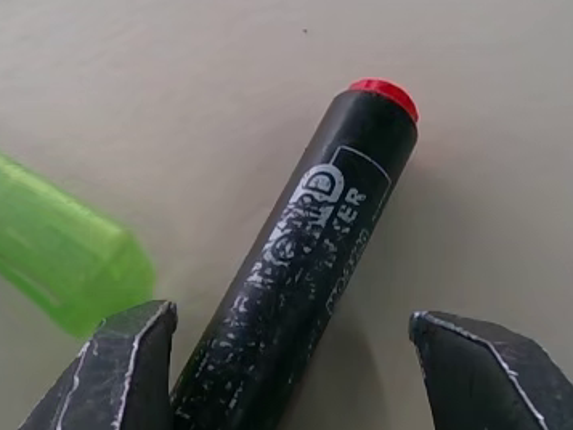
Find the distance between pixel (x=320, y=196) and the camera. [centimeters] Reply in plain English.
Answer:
Pixel (x=320, y=196) appears at a camera distance of 11.2 cm.
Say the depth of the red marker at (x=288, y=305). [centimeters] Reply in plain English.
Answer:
The red marker at (x=288, y=305) appears at a camera distance of 10.0 cm.
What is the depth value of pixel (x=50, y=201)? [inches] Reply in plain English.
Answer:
In this image, the depth of pixel (x=50, y=201) is roughly 4.1 in.
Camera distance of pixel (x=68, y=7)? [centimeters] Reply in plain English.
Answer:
From the lens, pixel (x=68, y=7) is about 14.6 cm away.
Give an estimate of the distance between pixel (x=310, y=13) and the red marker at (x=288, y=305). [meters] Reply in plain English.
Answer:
A straight line from pixel (x=310, y=13) to the red marker at (x=288, y=305) would be 0.077 m long.
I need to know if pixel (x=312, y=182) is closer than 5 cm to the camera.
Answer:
No
